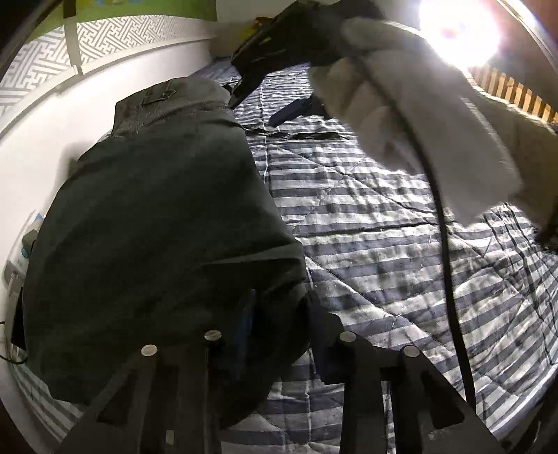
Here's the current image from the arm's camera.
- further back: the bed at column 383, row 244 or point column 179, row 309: the bed at column 383, row 244
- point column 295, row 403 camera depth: 4.1 inches
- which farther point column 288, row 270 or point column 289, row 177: point column 289, row 177
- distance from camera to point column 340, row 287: 6.0 inches
